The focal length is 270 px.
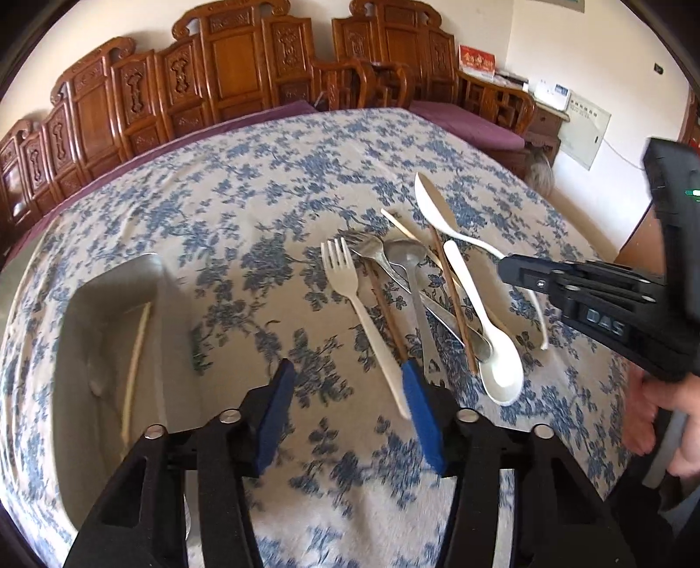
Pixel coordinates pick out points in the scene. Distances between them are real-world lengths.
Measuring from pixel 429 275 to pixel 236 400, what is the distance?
18.4 cm

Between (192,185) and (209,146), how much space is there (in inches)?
6.67

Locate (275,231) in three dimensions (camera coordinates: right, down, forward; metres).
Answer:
(-0.075, -0.067, 0.261)

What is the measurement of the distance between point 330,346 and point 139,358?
0.544ft

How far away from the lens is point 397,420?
15.7 cm

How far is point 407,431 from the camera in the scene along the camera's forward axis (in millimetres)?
153

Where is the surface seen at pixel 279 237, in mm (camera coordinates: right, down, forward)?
(-69, -59, 255)

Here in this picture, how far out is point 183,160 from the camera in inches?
15.75

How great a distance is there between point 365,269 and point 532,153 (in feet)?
5.388

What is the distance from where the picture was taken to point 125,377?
0.525ft

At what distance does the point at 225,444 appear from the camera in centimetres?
6.2

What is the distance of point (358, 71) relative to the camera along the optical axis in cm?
54.9

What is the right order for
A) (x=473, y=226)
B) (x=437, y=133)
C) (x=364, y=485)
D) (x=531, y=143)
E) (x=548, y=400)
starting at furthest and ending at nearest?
(x=531, y=143), (x=437, y=133), (x=473, y=226), (x=548, y=400), (x=364, y=485)

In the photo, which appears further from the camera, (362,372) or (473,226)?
(473,226)

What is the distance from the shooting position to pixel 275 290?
21.5cm

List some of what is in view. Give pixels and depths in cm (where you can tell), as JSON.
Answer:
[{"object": "floral tablecloth", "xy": [263, 184], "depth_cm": 31.9}, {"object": "small white spoon", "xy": [495, 358], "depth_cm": 17.6}, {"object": "white box", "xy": [114, 345]}, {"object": "metal spoon", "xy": [409, 262], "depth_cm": 23.6}, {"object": "white plastic fork", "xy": [350, 289], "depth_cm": 21.7}, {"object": "metal fork", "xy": [370, 249], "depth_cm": 24.2}]

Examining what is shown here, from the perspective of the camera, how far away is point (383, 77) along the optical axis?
0.653m
